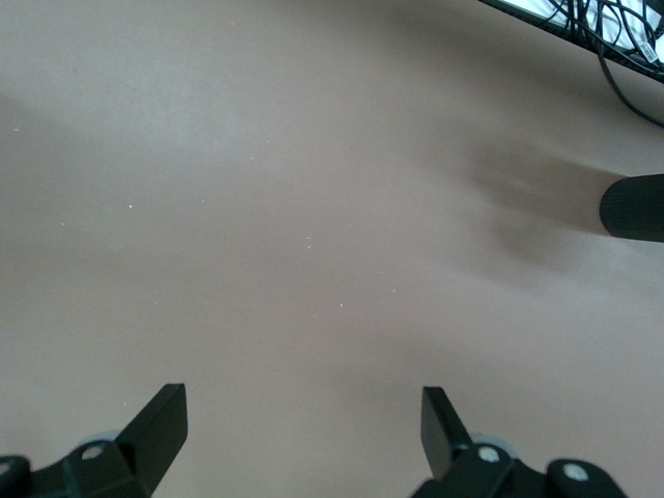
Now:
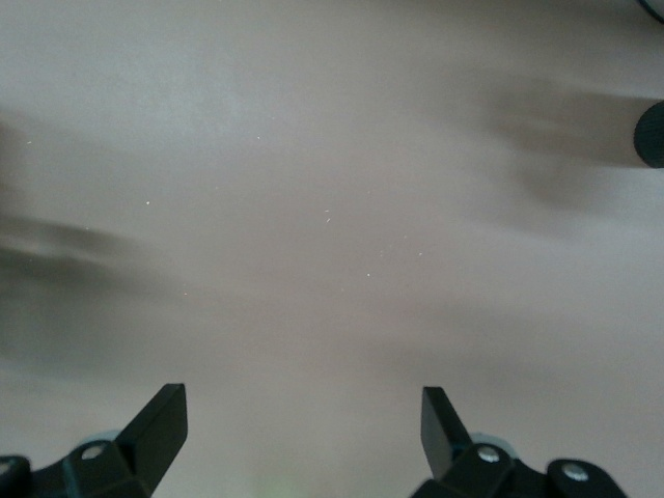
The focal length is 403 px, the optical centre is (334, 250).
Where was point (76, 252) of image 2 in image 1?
[46, 246]
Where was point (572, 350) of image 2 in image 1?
[526, 400]
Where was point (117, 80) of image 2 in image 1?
[118, 82]
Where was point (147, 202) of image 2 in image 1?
[130, 206]
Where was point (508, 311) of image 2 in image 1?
[471, 356]
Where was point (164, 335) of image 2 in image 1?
[126, 342]
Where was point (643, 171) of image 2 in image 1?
[605, 239]
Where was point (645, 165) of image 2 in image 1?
[608, 233]
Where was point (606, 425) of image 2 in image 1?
hidden
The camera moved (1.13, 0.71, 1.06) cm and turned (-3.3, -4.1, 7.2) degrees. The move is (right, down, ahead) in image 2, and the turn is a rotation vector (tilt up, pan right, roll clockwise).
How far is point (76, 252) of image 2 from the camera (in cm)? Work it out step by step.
Same point in image 1: (46, 246)
Lens distortion: small
Without the rotation = (46, 246) rotated by (3.3, 4.1, -7.2) degrees = (88, 256)
Shift in x = 88 - 76 = 12 px
Pixels from centre = 88 - 334 = -246 px
Depth = (focal length * move right - pixels from centre * move ahead) / shift = (403 * 1.13 - (-246) * 1.06) / 12 = (455.39 - (-260.76)) / 12 = 716.15 / 12 = 59.7 cm
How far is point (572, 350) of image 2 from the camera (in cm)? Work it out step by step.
Same point in image 1: (526, 400)
Lens distortion: small
Without the rotation = (526, 400) rotated by (3.3, 4.1, -7.2) degrees = (575, 352)
Shift in x = 575 - 572 = 3 px, too small to triangulate
Depth by eye ~ 62.7 cm
